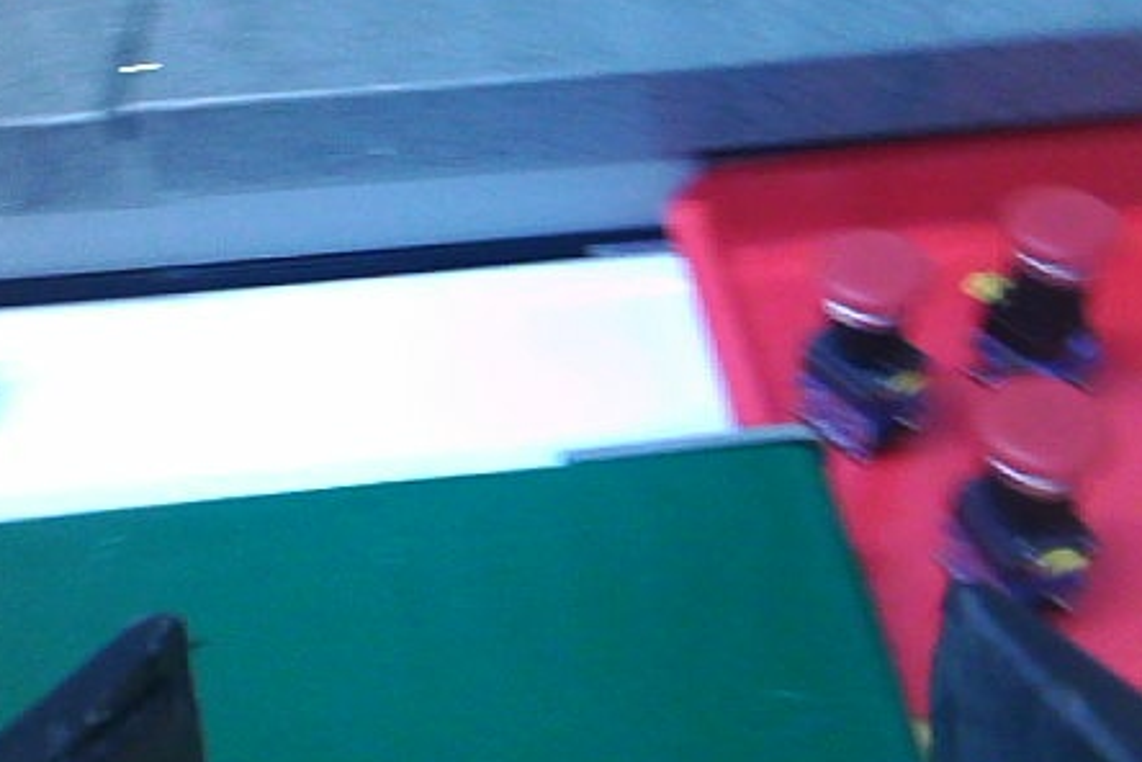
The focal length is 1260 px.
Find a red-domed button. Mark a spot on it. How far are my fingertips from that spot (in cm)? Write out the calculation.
Where the fingertips would meet: pixel (582, 699), depth ≈ 11.7 cm
Red-domed button: pixel (1040, 426), depth ≈ 35.8 cm
Forward = object depth - fingertip depth = 35.8 - 11.7 = 24.1 cm
Right of the fingertips ≈ 13.5 cm
Down from the fingertips ≈ -1.1 cm
Distance = sqrt(forward^2 + right^2 + down^2) = sqrt(24.1^2 + 13.5^2 + (-1.1)^2) = 27.6 cm
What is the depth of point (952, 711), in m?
0.11
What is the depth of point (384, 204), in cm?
52.2
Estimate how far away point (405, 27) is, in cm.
50.0
